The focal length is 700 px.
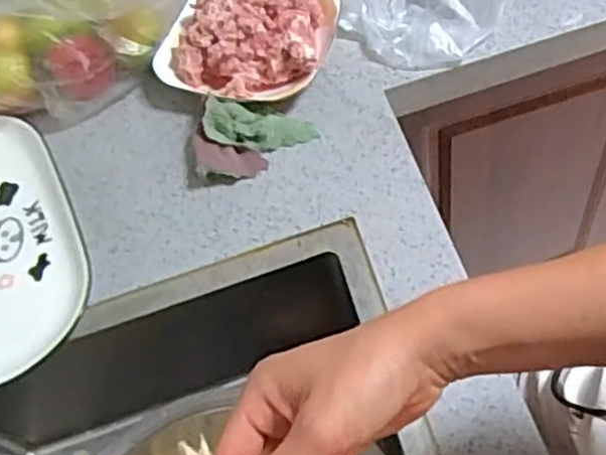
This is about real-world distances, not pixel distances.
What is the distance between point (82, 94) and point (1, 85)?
0.071 metres

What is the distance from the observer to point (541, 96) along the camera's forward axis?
819mm

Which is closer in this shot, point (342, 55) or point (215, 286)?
point (215, 286)

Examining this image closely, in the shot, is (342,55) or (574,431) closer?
(574,431)

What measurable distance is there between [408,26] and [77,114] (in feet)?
1.164

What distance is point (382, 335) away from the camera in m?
0.369

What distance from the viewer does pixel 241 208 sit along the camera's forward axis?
673 millimetres

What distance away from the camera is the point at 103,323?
64.1 cm

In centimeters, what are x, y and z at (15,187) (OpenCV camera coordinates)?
(-26.9, -4.5, 72.0)

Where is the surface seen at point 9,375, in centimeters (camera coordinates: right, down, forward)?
(-21.9, 10.7, 60.5)

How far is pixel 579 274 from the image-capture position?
359mm

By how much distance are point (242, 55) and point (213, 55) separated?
0.095 feet

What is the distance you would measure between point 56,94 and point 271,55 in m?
0.215

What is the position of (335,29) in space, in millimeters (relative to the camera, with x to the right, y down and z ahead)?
(37, -218, 744)

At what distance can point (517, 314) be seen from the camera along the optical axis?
36.0cm

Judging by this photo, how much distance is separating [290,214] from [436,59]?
0.227m

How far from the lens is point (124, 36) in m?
0.718

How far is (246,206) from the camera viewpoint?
0.673m

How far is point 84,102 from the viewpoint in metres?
0.750

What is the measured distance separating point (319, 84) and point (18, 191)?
0.306 meters
